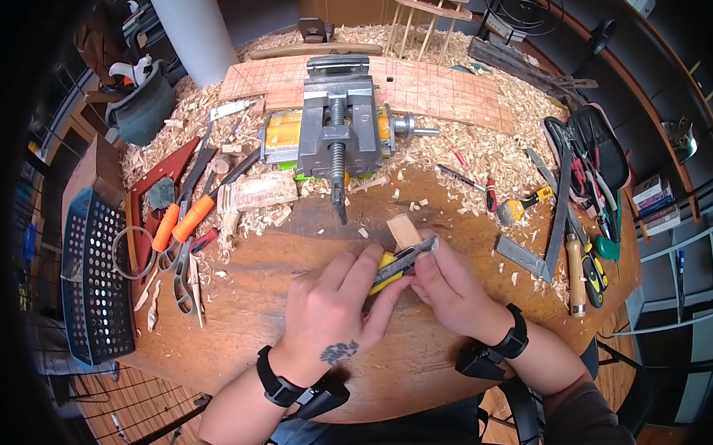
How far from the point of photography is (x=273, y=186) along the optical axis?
31.1 cm

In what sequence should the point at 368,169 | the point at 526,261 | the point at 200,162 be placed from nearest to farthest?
the point at 368,169, the point at 526,261, the point at 200,162

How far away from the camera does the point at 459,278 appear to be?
204 millimetres

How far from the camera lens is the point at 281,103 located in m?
0.354

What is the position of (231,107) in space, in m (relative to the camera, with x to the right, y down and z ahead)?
(-0.230, -0.211, 0.359)

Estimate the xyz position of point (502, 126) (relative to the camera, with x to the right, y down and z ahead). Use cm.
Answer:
(25.6, -17.9, 34.9)

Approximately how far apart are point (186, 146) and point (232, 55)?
0.244 meters

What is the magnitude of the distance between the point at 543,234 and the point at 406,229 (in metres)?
0.282

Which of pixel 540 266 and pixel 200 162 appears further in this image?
pixel 200 162

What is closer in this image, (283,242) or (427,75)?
(283,242)

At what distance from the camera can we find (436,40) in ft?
1.365

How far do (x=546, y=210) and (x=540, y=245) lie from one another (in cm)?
7.4

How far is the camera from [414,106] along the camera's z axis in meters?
0.349

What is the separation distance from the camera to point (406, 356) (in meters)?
0.264

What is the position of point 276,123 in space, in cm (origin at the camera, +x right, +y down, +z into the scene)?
(-11.6, -14.1, 31.1)

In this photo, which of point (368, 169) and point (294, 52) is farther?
point (294, 52)

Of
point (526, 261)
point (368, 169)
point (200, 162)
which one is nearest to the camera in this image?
point (368, 169)

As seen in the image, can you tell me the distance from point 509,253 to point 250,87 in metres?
0.507

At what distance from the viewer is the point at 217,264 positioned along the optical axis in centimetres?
29.7

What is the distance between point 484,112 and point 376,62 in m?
0.208

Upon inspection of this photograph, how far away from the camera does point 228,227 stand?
297 millimetres

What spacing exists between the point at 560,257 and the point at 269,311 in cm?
46.8

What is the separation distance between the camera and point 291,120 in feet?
1.008
